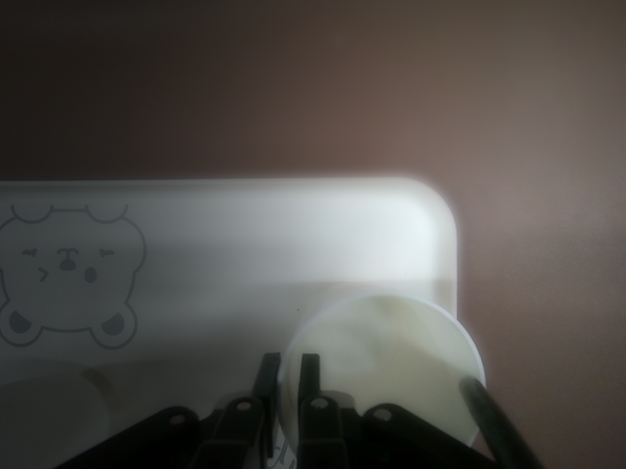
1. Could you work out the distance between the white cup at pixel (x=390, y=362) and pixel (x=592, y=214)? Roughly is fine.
14 centimeters
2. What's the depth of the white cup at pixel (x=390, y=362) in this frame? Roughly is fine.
20 centimeters
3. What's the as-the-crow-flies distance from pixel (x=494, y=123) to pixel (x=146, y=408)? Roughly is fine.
27 centimeters
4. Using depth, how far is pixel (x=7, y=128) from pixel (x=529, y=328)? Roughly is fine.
35 centimeters
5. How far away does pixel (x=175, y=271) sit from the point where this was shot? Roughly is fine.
23 centimeters
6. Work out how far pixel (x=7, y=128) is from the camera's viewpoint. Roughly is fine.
25 centimeters
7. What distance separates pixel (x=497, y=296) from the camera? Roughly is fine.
22 centimeters
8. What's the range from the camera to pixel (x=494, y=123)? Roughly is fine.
22 centimeters
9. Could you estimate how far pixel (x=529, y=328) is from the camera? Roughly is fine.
22 centimeters
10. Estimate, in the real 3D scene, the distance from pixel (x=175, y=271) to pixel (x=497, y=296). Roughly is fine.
19 centimeters
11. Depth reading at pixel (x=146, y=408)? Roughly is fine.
23 centimeters
